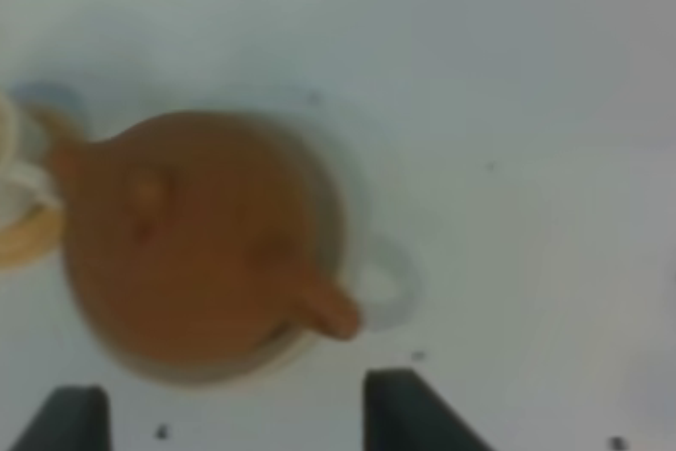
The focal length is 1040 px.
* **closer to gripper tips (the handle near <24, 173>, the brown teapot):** brown teapot
